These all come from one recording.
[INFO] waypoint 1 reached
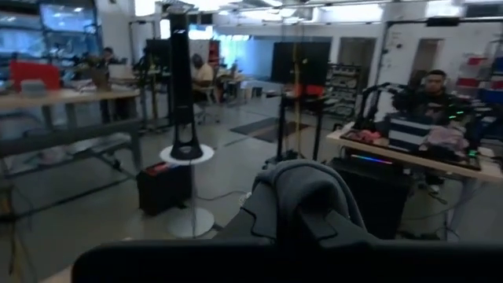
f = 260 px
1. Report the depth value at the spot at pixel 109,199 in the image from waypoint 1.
Around 2.35 meters.
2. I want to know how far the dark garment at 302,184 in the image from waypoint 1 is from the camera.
Estimated at 0.09 meters.
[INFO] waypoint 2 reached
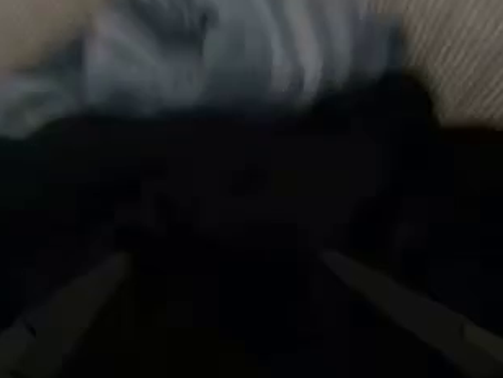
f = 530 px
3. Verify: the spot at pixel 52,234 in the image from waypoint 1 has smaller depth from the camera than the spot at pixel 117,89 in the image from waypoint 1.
Yes.
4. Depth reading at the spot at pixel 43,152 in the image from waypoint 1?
Roughly 2.04 meters.
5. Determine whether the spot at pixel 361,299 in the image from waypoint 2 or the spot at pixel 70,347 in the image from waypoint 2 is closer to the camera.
The spot at pixel 70,347 in the image from waypoint 2 is nearer the lens.
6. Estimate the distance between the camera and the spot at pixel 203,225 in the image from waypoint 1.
Close to 2.06 meters.
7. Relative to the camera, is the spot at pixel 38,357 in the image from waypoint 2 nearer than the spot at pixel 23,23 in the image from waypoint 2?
Yes.
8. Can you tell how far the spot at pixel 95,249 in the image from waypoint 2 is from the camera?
Maybe 0.21 meters.
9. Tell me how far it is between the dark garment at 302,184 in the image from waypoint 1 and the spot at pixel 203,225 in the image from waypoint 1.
That's roughly 2.13 meters.
